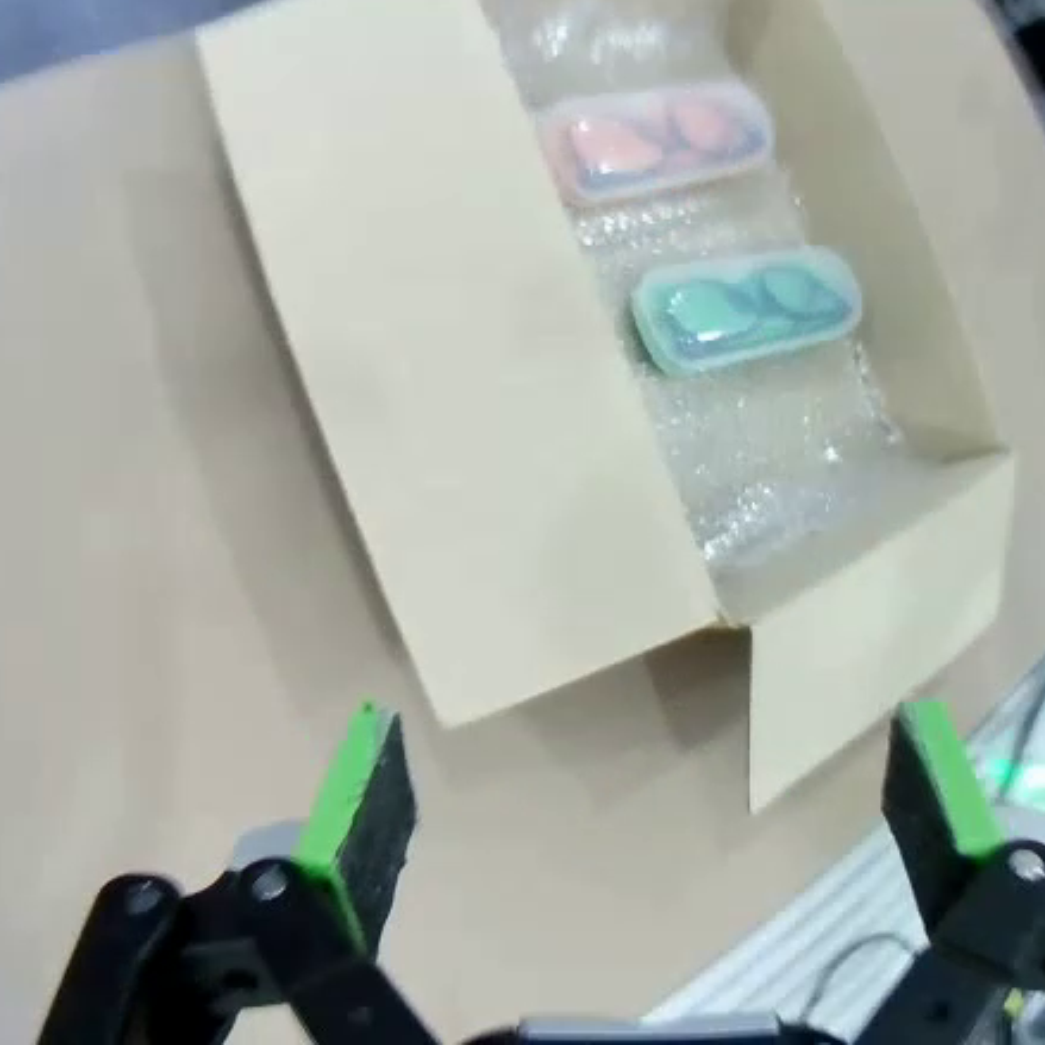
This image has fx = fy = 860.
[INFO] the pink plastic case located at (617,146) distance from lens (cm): 46.3
